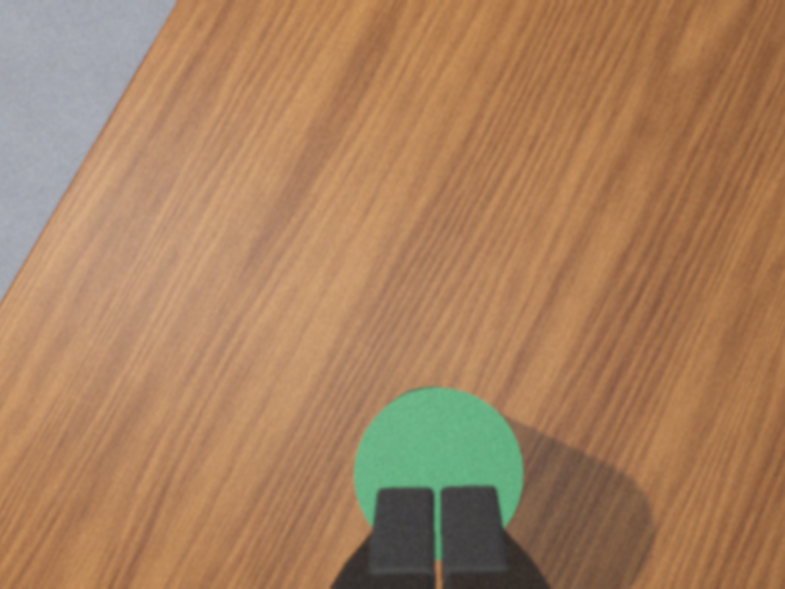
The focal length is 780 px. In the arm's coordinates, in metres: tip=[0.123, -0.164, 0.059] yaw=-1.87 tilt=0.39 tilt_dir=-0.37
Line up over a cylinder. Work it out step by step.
Cylinder: at (437, 450)
Going straight down, the gripper lands at: (428, 479)
Offset right in the picture ≈ 0.002 m
Offset up in the picture ≈ 0.007 m
Picture right, in the arm's axes = (cos(yaw), sin(yaw)) = (cos(-1.87), sin(-1.87)) = (-0.295, -0.956)
Picture up, in the arm's axes = (-sin(yaw), cos(yaw)) = (0.956, -0.295)
Move = offset right × picture right + offset up × picture up = 0.002 × (-0.295, -0.956) + 0.007 × (0.956, -0.295) = (0.006, -0.004) m
Target = tip + move = (0.123, -0.164) + (0.006, -0.004) = (0.129, -0.168) m
Distance to move = √(0.006² + (-0.004)²) = 0.007 m
Lined up already (within 0.02 m)? 0.007 < 0.02, so yes
